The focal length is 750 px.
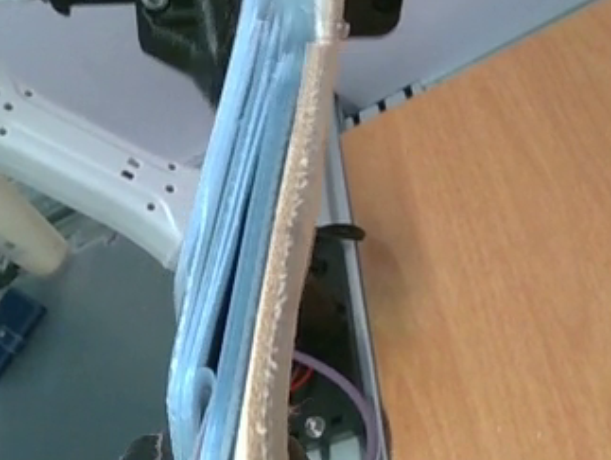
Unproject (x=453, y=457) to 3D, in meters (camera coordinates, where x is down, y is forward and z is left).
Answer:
(0.142, 0.485, -0.091)

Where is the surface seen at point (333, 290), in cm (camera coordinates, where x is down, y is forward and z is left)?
(4.9, 62.1, -2.2)

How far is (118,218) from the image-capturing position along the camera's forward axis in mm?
488

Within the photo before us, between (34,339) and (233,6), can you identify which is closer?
(233,6)

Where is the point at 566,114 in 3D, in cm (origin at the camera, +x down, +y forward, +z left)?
(-9.1, 61.2, -20.3)

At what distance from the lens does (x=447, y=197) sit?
0.62 metres

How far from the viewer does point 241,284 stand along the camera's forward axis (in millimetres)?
80

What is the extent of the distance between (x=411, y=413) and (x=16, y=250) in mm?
533

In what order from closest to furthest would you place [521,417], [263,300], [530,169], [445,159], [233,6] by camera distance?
[263,300]
[233,6]
[521,417]
[530,169]
[445,159]

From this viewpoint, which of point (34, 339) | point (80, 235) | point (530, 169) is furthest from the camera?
point (80, 235)

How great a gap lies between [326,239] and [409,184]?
0.09m

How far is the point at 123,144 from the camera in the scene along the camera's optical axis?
496 millimetres

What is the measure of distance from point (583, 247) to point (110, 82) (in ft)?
1.67

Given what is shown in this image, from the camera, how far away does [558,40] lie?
66.8 cm

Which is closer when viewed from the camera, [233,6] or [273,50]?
[273,50]

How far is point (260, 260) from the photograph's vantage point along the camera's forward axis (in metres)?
0.08

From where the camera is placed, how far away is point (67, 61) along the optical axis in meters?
0.77

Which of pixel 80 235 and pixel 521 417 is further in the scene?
pixel 80 235

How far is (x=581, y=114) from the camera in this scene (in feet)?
1.98

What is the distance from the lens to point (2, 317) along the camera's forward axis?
0.84 m

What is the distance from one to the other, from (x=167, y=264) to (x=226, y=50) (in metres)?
0.39

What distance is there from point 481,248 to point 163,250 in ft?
0.78

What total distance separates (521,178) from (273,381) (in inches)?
21.69
